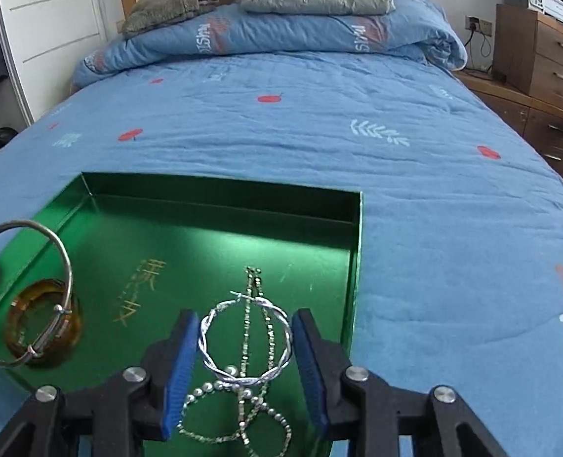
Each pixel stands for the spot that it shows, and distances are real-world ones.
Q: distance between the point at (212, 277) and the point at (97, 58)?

49.0 inches.

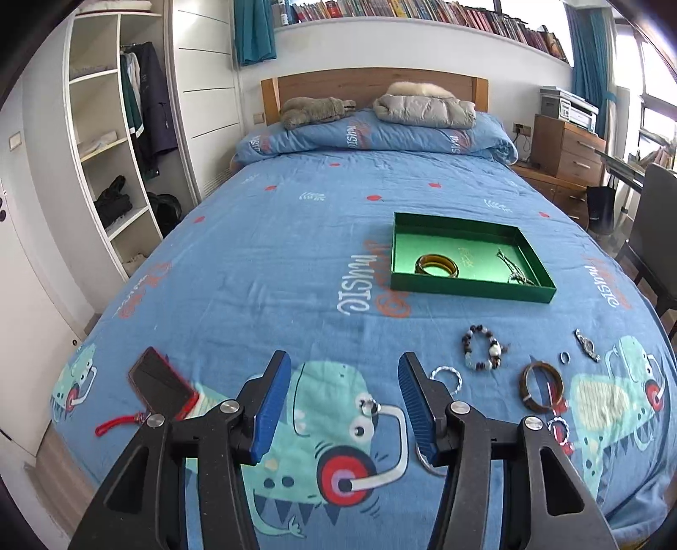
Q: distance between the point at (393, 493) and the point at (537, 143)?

87.3 inches.

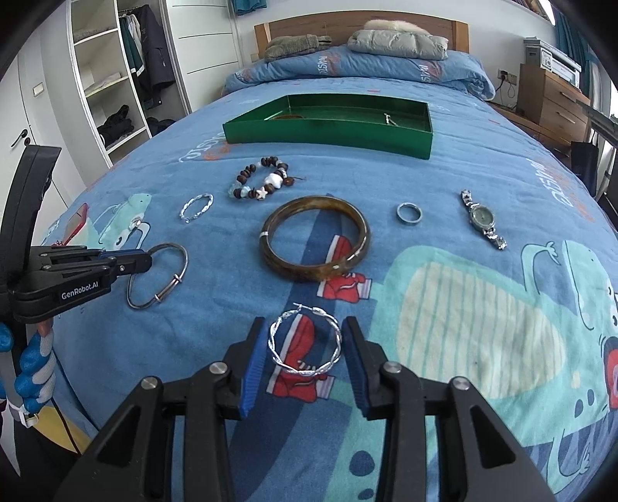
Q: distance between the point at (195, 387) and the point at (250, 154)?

11.3 inches.

